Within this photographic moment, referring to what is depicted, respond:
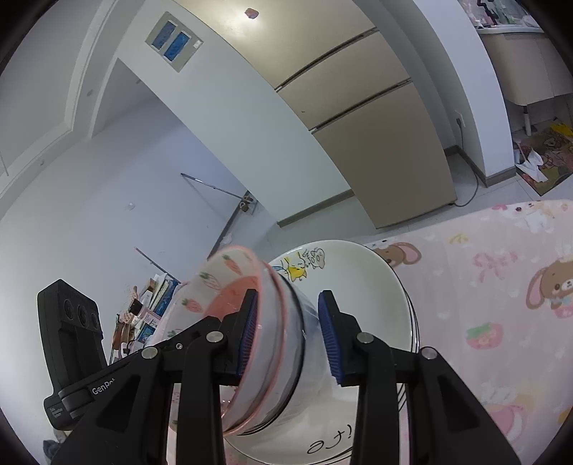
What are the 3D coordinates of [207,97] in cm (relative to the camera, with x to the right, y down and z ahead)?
(-57.1, -103.9, 130.3)

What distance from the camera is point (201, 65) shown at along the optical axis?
110.9cm

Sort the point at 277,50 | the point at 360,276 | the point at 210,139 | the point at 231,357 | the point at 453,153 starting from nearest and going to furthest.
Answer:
1. the point at 231,357
2. the point at 360,276
3. the point at 277,50
4. the point at 453,153
5. the point at 210,139

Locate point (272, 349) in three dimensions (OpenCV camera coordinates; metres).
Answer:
(-0.005, 0.045, 0.082)

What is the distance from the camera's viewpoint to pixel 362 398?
0.05 meters

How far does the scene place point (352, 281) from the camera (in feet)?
0.61

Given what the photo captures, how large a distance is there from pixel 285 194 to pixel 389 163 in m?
1.06

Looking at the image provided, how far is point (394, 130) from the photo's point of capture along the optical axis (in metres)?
0.77

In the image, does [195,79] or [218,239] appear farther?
[218,239]

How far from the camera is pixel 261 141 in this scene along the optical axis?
1.51 m

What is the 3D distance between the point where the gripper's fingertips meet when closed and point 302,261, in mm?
104

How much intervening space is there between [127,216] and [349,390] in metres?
2.68

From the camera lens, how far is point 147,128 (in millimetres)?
2357

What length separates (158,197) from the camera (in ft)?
7.84

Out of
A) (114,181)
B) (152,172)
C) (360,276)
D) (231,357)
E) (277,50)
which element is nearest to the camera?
(231,357)

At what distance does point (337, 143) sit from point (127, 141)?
273.7 centimetres

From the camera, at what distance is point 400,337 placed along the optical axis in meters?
0.11

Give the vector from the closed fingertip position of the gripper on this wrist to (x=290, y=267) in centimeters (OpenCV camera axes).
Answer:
(0.5, -0.6, 10.8)

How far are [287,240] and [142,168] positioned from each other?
6.834 feet

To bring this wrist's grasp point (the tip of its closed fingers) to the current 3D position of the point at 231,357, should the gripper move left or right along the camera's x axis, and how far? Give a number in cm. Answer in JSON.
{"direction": "left", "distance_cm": 2.1}

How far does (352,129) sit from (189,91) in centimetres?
128.0

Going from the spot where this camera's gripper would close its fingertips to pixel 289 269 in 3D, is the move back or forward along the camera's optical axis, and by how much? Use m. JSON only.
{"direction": "forward", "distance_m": 0.109}

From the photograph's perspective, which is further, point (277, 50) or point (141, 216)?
point (141, 216)

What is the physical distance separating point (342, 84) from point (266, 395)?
3.107 ft

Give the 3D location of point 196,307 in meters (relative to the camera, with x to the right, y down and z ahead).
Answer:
(-0.074, 0.057, 0.167)

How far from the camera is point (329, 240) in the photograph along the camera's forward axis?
0.21 metres

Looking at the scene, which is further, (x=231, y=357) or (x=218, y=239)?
(x=218, y=239)
